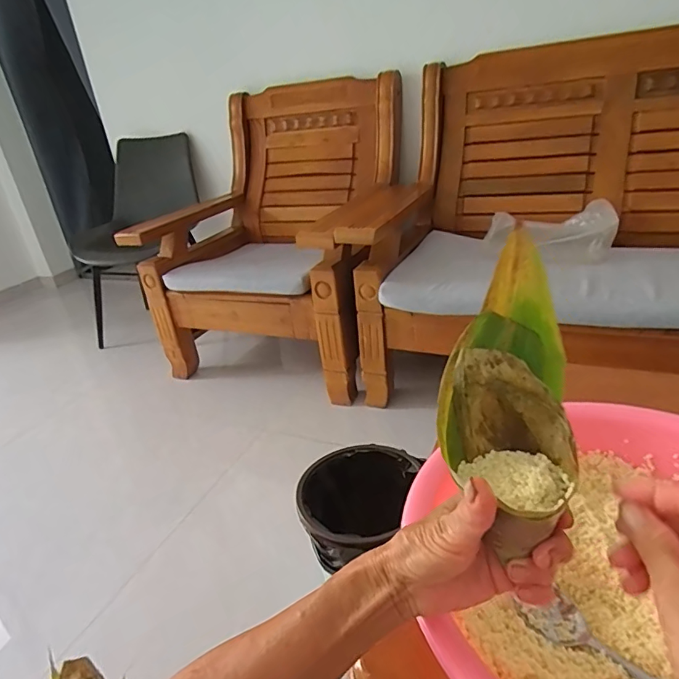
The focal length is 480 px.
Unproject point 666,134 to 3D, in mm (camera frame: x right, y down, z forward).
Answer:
(910, -569, 1341)

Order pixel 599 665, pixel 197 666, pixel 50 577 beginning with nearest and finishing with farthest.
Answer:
pixel 197 666, pixel 599 665, pixel 50 577

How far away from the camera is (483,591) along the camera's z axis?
0.315m

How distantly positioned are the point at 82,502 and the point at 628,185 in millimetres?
1811

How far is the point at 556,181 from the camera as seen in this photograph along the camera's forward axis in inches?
58.33

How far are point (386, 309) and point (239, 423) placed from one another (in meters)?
0.591

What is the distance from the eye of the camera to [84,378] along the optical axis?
79.28 inches

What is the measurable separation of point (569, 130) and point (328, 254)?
820mm

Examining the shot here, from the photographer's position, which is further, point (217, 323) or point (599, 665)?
point (217, 323)

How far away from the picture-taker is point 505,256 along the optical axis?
1.217 ft

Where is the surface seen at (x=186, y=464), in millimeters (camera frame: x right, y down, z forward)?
(-447, 365, 1410)

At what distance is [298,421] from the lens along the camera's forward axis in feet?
5.034

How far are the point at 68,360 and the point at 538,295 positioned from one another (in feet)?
7.301

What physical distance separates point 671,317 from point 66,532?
5.234ft

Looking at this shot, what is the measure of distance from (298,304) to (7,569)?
110.8 centimetres

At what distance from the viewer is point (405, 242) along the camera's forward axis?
1.592 meters

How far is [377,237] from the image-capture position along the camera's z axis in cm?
123.5

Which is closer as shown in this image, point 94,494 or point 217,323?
point 94,494

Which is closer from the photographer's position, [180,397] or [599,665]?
[599,665]

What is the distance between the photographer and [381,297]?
129.8 cm

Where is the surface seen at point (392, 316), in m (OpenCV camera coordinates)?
(0.149, -0.065, 1.351)

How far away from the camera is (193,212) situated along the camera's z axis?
5.765ft

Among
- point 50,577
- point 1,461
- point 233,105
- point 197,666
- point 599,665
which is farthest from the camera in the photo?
point 233,105
